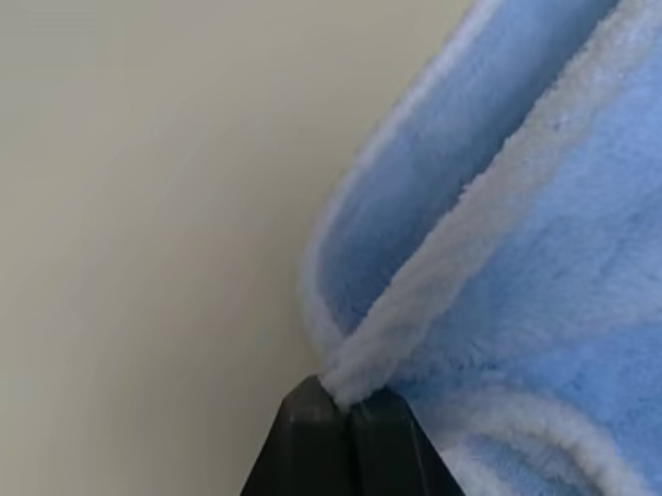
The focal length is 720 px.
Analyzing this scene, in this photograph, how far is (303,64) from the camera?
19.6 cm

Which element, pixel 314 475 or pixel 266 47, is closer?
pixel 314 475

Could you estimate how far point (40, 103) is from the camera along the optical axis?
0.213 meters

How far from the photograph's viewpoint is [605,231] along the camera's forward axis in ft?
0.486

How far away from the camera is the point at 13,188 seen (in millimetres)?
209

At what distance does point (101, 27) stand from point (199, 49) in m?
0.034

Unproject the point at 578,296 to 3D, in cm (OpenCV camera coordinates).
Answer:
(4.9, 1.0, 14.8)

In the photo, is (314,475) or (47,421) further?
(47,421)

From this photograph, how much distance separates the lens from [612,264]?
14.8 cm

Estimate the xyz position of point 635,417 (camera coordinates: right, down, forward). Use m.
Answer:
(0.062, 0.035, 0.148)

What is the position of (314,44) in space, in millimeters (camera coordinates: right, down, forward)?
(-5, -54, 196)

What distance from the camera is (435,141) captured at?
0.161 meters

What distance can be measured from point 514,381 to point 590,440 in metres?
0.019

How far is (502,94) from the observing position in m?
0.161

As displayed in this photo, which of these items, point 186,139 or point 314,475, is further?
point 186,139

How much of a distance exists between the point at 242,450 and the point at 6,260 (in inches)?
3.63

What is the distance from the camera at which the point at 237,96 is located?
19.8 centimetres

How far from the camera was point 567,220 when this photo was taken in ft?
0.481

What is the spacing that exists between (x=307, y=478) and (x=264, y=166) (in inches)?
4.65

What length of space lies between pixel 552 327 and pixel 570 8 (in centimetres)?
6.9

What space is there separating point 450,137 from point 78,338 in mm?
114
